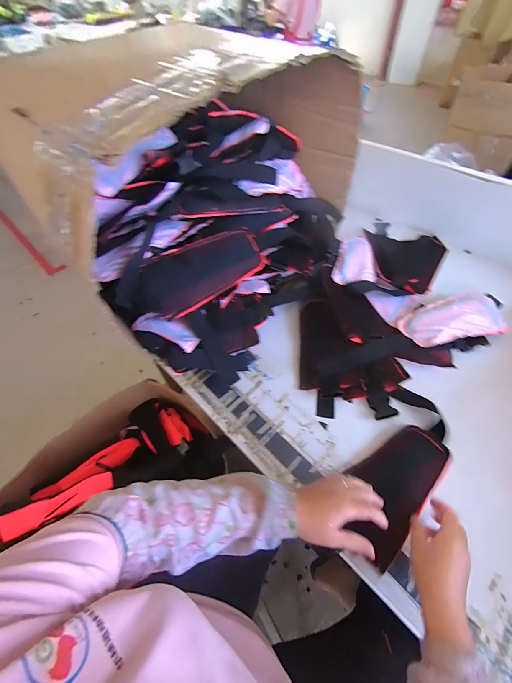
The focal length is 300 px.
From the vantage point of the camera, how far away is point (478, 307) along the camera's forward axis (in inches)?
27.54

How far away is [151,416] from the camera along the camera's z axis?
100.9 cm

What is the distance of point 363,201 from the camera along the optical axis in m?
0.99

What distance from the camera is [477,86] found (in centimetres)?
187.4

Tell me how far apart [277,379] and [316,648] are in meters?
0.47

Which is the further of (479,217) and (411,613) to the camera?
(479,217)

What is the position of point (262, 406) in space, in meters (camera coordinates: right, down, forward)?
(0.015, 0.138, 0.629)

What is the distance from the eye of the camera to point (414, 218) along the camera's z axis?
0.94 meters

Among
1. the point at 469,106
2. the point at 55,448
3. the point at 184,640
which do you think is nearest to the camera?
the point at 184,640

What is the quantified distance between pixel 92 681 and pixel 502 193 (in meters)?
1.15

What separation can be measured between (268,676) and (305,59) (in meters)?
0.80

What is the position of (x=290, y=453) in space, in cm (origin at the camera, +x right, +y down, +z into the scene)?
(6.5, 21.4, 56.6)

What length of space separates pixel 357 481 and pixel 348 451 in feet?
0.34

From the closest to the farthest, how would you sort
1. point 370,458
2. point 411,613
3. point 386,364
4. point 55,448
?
1. point 411,613
2. point 370,458
3. point 386,364
4. point 55,448

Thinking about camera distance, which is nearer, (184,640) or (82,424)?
(184,640)

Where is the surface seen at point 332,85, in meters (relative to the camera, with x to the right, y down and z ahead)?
(0.158, -0.529, 0.613)

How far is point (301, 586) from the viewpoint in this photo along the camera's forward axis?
100.3 cm

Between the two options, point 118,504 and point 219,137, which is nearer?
point 118,504

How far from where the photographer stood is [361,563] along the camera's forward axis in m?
0.46

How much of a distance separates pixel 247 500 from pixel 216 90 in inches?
21.28

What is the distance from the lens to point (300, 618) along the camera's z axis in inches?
37.76

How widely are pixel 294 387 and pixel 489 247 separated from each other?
720mm

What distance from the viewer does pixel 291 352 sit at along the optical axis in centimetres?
70.3
